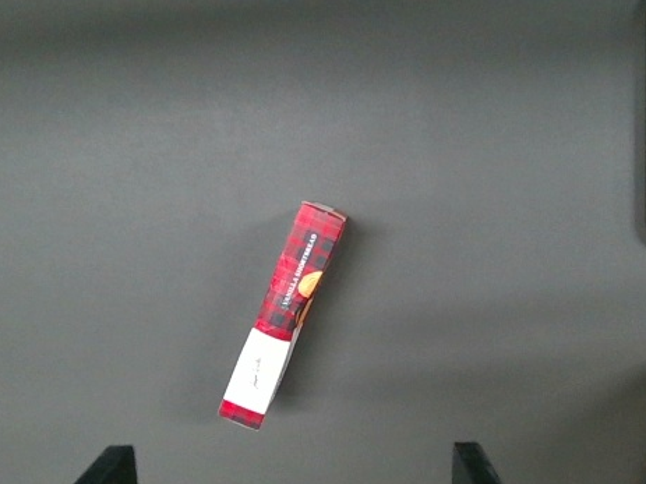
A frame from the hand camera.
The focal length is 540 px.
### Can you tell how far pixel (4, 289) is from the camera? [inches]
22.4

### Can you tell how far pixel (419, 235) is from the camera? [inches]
21.4

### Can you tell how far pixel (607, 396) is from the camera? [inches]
21.4

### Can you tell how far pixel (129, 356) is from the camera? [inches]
22.4

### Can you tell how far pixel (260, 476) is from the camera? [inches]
22.4

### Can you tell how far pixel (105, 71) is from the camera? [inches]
21.6

